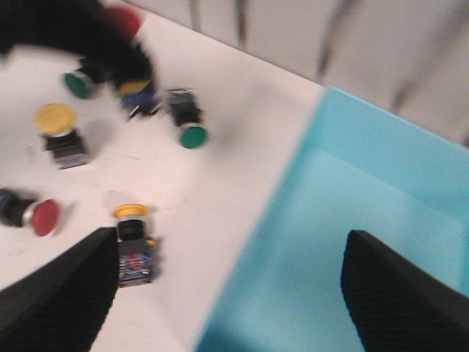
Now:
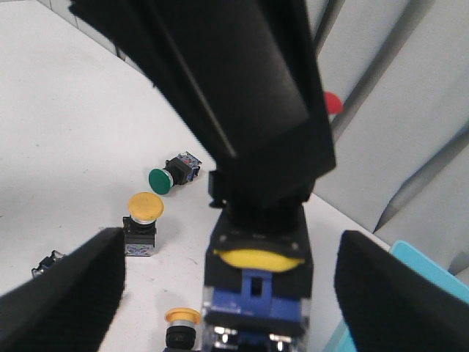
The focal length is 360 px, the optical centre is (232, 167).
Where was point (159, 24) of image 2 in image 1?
moved
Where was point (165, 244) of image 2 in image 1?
[100, 148]
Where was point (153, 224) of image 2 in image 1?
[73, 133]
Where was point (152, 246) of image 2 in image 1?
[83, 153]
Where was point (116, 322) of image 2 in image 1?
[68, 231]
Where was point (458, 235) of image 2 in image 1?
[395, 62]
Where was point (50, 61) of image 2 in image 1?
out of view
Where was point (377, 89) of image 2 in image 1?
out of view
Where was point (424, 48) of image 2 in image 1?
out of view
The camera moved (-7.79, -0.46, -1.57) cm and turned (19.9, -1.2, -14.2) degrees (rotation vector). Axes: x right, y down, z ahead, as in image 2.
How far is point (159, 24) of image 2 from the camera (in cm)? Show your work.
Match in image 1: it moved, so can't triangulate
Depth by eye ≈ 7.6 cm
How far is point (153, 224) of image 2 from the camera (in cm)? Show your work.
Match in image 1: (73, 133)
Lens distortion: small
Corrected for the turn = (73, 133) rotated by (-19.9, 1.2, 14.2) degrees = (78, 221)
Parallax in x = 78 − 153 = -75 px
Pixels from centre = 78 − 232 = -154 px
Depth = (focal length × move right − pixels from centre × move ahead) ÷ parallax = (360 × (-7.79) − (-154) × (-1.57)) ÷ (-75) = (-2804.4 − 241.78) ÷ (-75) = -3046.18 ÷ (-75) = 40.6 cm
